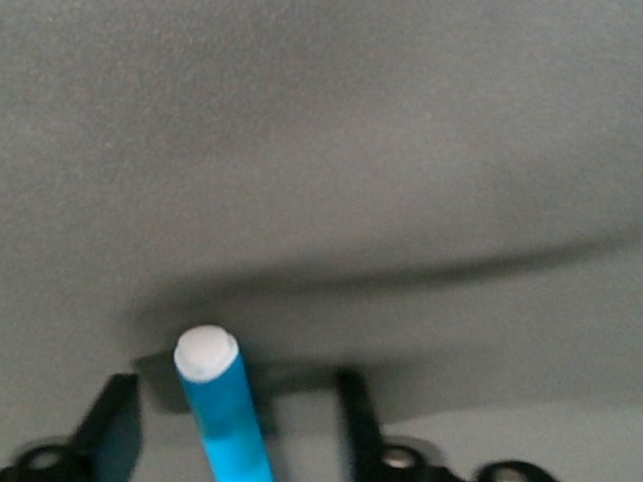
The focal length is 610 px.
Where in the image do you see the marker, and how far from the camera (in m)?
(235, 449), 0.146 m

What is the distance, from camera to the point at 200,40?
4.09 inches

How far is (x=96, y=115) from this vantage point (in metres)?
0.112

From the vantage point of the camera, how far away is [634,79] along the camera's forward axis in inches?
4.35

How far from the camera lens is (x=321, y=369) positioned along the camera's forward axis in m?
0.151

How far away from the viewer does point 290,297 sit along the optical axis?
0.138m

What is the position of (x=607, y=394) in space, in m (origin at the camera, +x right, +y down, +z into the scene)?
(0.069, 0.037, 0.158)

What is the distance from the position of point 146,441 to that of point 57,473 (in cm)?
5.6

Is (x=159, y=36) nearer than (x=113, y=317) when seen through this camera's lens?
Yes

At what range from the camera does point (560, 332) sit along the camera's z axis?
5.72 inches

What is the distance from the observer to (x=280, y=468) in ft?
0.567

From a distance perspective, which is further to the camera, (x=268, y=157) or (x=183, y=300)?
(x=183, y=300)

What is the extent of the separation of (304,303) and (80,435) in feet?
0.183

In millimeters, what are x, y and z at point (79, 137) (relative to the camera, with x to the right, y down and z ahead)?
(-47, -20, 114)

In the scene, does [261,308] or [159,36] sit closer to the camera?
[159,36]

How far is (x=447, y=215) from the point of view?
12.6 cm

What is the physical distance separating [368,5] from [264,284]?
64mm

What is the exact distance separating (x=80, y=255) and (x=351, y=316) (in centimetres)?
6.2
